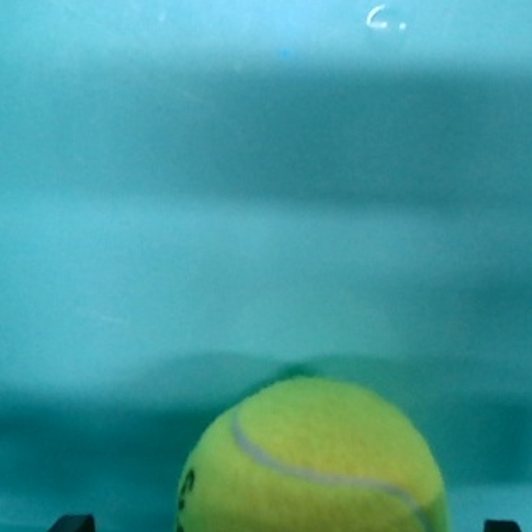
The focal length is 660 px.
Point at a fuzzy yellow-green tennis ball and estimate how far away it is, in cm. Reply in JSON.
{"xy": [313, 510], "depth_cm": 14.2}
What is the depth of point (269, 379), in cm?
18.6
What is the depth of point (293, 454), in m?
0.15
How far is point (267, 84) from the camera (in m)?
0.15
